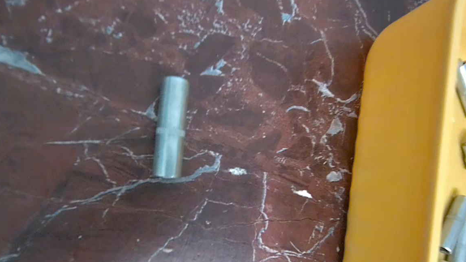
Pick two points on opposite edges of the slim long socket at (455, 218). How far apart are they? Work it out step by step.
Physical span: about 4.8 cm
Edges: (443, 250), (464, 196)
Span in pixels = sqrt((464 - 443)^2 + (250 - 196)^2) = 58 px
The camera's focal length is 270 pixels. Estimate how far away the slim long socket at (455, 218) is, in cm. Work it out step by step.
Depth = focal length * physical span / span in pixels = 270 * 4.8 / 58 = 22.3 cm
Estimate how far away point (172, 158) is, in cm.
13.7
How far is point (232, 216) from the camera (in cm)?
16.3
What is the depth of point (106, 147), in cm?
13.8
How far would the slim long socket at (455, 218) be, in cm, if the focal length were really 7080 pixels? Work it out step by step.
Depth = focal length * physical span / span in pixels = 7080 * 4.8 / 58 = 585.9 cm
